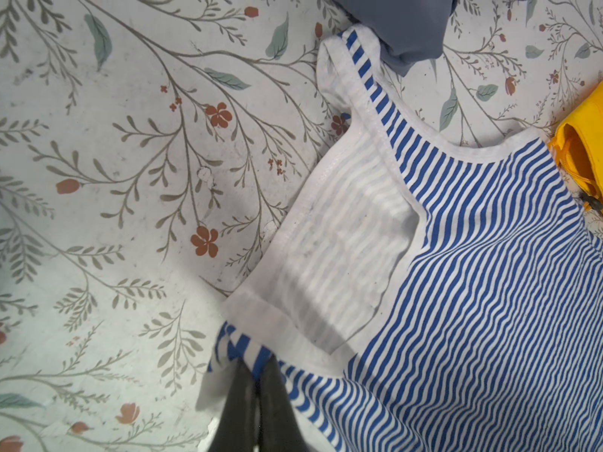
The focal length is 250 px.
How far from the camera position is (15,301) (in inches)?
4.37

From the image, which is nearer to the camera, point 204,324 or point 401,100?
point 204,324

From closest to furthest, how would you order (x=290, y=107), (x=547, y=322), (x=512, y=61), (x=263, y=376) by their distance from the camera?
(x=263, y=376) < (x=290, y=107) < (x=512, y=61) < (x=547, y=322)

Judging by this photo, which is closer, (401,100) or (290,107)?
(290,107)

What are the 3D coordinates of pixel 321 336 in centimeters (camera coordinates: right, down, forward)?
(1.3, 7.5, 18.6)

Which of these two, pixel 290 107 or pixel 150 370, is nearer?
pixel 150 370

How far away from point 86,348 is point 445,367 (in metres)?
0.27

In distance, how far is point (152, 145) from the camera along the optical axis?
0.14 meters

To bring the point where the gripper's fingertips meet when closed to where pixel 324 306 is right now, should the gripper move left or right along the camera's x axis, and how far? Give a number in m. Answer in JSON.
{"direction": "right", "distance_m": 0.029}

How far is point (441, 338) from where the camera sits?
0.24 meters

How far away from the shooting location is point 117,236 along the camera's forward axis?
13.0 centimetres

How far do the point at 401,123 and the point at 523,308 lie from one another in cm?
21.9

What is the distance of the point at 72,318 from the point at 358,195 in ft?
0.64

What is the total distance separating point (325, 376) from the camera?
0.19 meters

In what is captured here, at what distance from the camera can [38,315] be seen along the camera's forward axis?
11.5 cm

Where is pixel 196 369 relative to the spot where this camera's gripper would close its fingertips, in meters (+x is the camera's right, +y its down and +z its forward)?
(-0.052, 0.034, 0.056)

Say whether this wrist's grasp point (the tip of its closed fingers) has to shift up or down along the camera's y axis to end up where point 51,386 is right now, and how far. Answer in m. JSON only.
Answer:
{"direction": "down", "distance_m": 0.032}

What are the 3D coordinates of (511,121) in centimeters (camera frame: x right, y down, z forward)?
(19.1, -9.1, 26.5)

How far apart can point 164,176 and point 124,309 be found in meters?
0.08

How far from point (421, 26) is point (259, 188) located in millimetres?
132

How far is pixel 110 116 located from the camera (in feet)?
0.42

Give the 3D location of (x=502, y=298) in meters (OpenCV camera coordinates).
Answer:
(0.185, 0.064, 0.268)

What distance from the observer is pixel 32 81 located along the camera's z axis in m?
0.11

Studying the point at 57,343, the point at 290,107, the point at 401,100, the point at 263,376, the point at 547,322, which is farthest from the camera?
the point at 547,322

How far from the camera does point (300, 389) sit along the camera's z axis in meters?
0.18

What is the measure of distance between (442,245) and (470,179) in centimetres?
6.1

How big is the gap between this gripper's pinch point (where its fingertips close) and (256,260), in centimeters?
7.7
